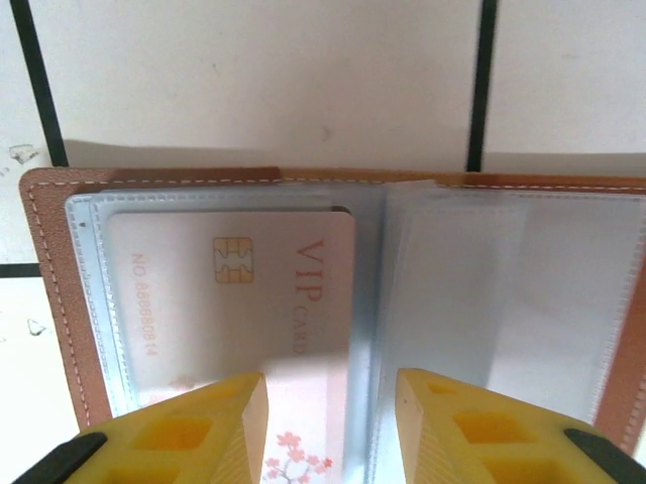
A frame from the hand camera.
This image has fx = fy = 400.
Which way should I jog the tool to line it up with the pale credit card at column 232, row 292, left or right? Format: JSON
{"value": "left"}
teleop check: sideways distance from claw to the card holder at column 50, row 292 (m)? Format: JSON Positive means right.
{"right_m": -0.070}
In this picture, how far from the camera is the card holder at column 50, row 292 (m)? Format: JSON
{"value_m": 0.099}
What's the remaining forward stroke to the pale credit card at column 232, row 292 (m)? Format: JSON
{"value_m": 0.011}
